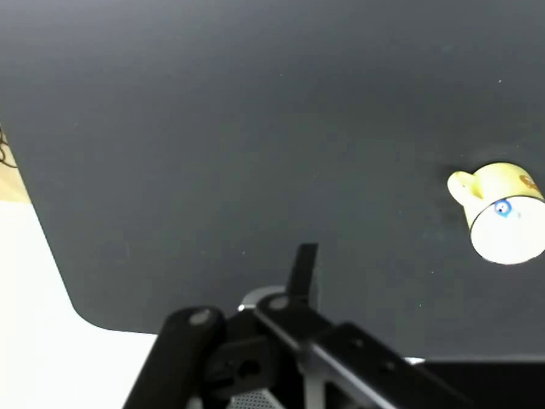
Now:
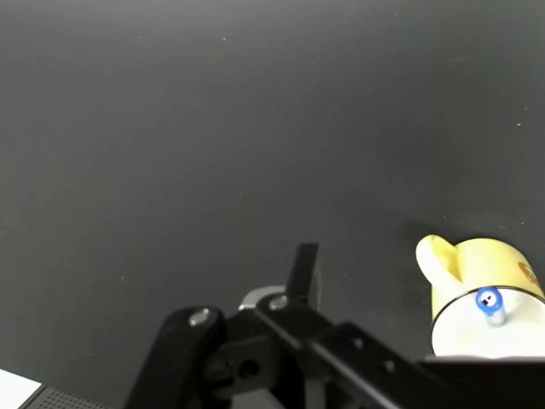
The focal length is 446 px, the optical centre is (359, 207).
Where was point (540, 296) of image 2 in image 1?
[536, 196]
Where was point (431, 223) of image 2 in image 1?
[451, 161]
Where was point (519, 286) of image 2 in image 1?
[522, 193]
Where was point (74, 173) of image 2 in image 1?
[194, 188]
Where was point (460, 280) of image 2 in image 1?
[481, 198]
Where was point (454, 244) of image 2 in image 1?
[472, 173]
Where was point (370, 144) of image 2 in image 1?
[399, 118]
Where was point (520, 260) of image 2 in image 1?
[521, 174]
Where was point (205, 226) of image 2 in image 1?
[293, 202]
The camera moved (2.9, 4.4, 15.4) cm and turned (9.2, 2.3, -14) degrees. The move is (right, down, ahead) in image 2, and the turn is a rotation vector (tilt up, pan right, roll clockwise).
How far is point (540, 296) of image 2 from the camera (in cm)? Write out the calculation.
Match in image 1: (536, 196)
Lens distortion: small
Without the rotation = (536, 196) rotated by (-9.2, -2.3, 14) degrees = (507, 308)
Shift in x = 507 - 540 = -33 px
Pixels from centre = 507 - 359 = 148 px
Depth = (focal length × move right - pixels from centre × move ahead) / shift = (446 × 2.9 - 148 × 15.4) / (-33) = (1293.4 - 2279.2) / (-33) = -985.8 / (-33) = 29.9 cm
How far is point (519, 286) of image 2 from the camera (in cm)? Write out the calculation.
Match in image 1: (522, 193)
Lens distortion: small
Without the rotation = (522, 193) rotated by (-9.2, -2.3, 14) degrees = (494, 302)
Shift in x = 494 - 519 = -25 px
Pixels from centre = 494 - 359 = 135 px
Depth = (focal length × move right - pixels from centre × move ahead) / shift = (446 × 2.9 - 135 × 15.4) / (-25) = (1293.4 - 2079) / (-25) = -785.6 / (-25) = 31.4 cm
